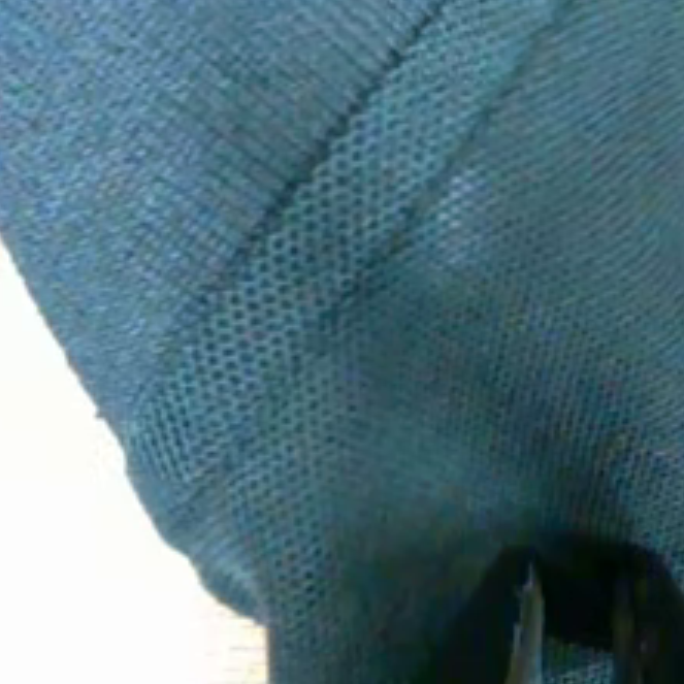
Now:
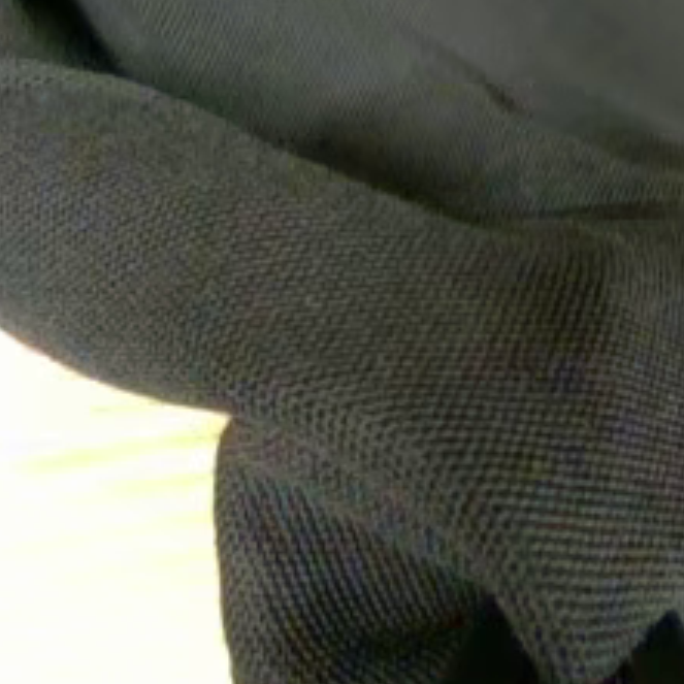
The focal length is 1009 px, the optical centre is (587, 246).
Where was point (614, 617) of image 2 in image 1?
on the gripper
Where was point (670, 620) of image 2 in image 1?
on the gripper
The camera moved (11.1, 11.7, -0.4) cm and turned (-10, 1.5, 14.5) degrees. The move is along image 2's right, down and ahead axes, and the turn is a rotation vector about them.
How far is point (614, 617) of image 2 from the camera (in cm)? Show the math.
Same point in image 1: it moves with the camera, so can't triangulate
Depth by eye ≈ 8.0 cm
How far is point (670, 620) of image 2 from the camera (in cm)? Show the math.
Same point in image 1: it moves with the camera, so can't triangulate
Depth by eye ≈ 7.8 cm
